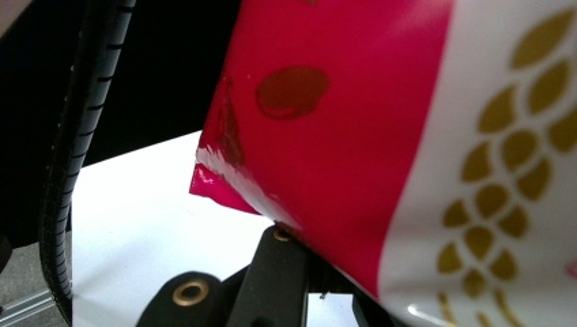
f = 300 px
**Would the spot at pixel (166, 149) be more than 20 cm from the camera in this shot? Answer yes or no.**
Yes.

